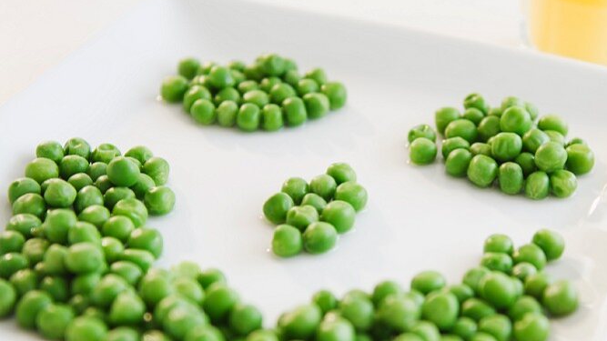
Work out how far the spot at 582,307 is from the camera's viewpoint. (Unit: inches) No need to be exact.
19 in
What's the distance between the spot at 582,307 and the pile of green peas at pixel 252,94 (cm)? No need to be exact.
15 cm
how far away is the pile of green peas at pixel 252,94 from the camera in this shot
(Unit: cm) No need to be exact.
57 cm
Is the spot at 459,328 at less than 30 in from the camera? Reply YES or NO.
YES
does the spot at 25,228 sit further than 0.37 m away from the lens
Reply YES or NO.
YES
